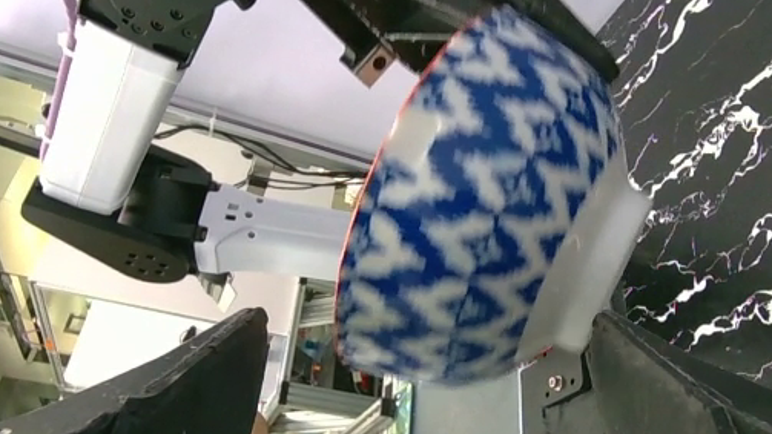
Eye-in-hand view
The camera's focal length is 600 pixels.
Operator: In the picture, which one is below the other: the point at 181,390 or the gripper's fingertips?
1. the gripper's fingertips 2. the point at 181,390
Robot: 2. the point at 181,390
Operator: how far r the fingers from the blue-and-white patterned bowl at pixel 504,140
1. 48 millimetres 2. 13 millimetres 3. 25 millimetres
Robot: 1. 48 millimetres
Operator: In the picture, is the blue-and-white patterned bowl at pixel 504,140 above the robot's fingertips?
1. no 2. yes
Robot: 2. yes
